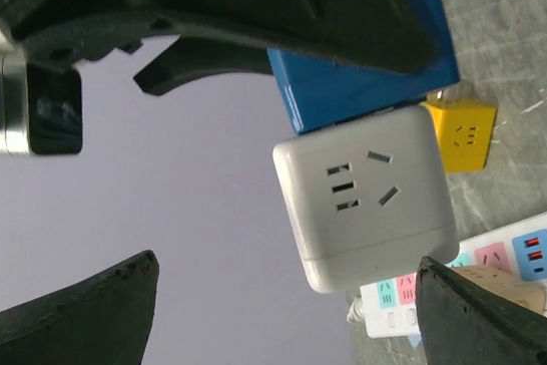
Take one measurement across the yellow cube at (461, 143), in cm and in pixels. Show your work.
Physical span ≈ 6.4 cm
Edges: (460, 100), (462, 172)
Span in pixels = √((462 - 460)² + (172 - 100)²) = 72 px
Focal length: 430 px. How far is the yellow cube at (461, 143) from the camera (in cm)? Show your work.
Distance from the camera = focal length × physical span / span in pixels = 430 × 6.4 / 72 = 38.2 cm
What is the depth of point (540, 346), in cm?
7.5
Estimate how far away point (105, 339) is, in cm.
10.8
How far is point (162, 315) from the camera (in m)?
0.699
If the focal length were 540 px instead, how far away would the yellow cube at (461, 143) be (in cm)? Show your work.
Distance from the camera = focal length × physical span / span in pixels = 540 × 6.4 / 72 = 48.0 cm
